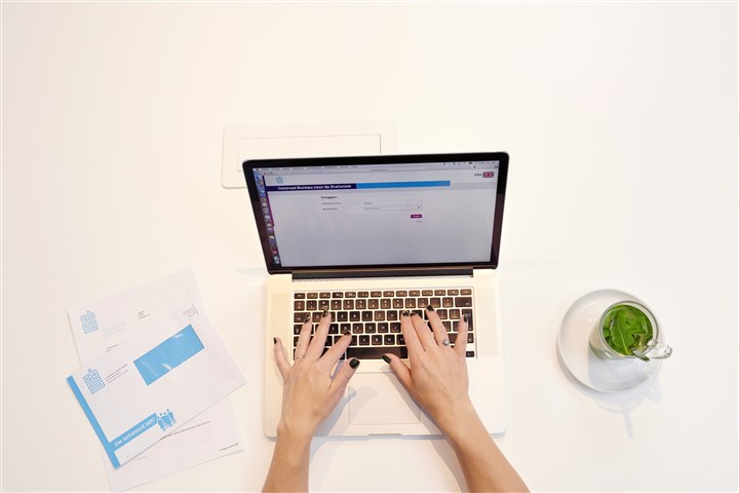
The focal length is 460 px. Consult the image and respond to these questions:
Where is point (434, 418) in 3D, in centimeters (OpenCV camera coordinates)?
(11, 28, 75)

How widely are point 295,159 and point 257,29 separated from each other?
0.52 meters

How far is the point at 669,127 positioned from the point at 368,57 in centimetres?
61

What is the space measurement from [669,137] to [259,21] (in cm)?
88

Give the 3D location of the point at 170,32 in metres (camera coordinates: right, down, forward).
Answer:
(-0.44, -0.47, 1.02)

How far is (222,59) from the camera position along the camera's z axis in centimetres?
100

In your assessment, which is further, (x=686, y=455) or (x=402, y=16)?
(x=402, y=16)

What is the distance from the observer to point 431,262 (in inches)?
32.2

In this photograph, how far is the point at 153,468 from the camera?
794mm

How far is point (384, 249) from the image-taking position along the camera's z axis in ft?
2.61

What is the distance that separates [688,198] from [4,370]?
1317mm

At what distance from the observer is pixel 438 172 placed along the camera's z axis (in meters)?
0.67

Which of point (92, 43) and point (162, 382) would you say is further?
point (92, 43)

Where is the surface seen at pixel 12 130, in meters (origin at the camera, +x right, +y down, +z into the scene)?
(-0.76, -0.24, 0.98)

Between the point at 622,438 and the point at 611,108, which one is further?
the point at 611,108

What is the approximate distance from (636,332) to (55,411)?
101cm

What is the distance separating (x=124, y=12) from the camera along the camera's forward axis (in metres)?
1.03

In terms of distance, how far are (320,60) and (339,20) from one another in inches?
4.0

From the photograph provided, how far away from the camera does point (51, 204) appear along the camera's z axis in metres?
0.94

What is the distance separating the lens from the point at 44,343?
868mm

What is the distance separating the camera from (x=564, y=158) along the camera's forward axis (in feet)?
2.95
